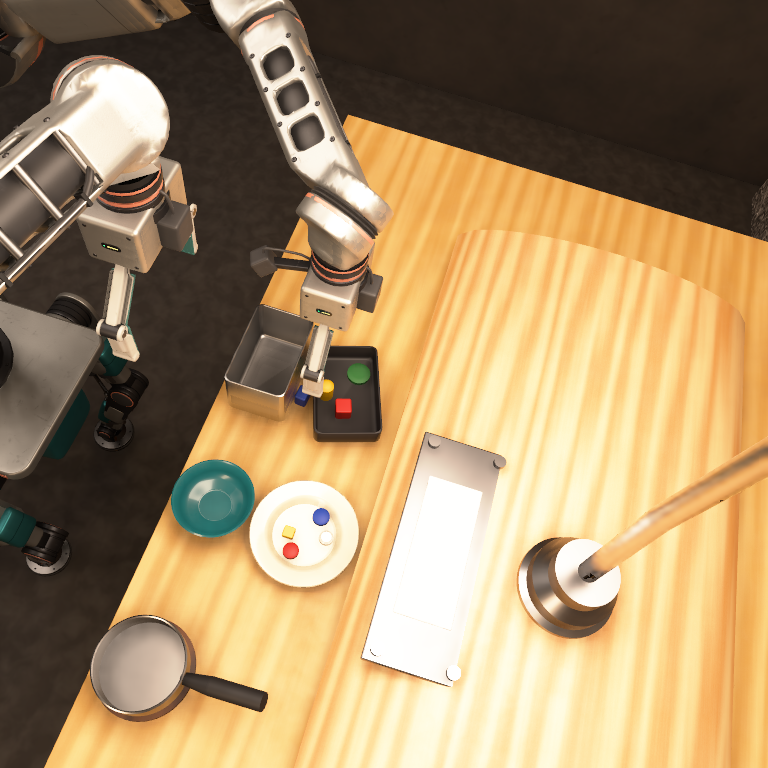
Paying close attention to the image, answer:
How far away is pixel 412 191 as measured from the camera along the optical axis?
1.325 meters

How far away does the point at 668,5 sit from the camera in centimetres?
212.1

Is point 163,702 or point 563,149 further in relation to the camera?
point 563,149

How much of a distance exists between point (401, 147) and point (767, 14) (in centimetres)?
141.7

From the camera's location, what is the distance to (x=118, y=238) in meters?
0.643

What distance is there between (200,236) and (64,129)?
1.664 meters

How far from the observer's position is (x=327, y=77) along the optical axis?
8.335 feet

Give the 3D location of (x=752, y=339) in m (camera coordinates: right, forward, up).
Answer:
(0.649, 1.258, 0.078)

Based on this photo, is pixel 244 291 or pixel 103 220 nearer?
pixel 103 220

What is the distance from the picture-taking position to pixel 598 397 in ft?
3.300

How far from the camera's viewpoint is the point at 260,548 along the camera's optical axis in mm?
959

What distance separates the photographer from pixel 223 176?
2259mm

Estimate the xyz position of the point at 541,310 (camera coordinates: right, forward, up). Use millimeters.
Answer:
(237, 1074, 111)

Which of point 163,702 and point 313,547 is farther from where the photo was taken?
point 313,547

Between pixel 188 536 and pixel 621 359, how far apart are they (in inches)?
26.10

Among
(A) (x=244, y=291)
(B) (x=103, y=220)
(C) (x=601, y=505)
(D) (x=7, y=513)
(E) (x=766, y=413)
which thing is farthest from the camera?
(A) (x=244, y=291)

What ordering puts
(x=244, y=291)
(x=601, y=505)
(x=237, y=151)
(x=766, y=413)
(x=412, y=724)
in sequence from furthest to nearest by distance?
1. (x=237, y=151)
2. (x=244, y=291)
3. (x=766, y=413)
4. (x=601, y=505)
5. (x=412, y=724)

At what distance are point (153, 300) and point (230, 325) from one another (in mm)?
230

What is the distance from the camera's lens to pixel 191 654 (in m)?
0.893

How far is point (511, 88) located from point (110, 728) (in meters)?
2.321

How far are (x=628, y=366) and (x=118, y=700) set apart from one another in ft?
2.643

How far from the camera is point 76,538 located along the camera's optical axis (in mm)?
1672

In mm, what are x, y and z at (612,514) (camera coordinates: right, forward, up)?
(296, 924, -169)
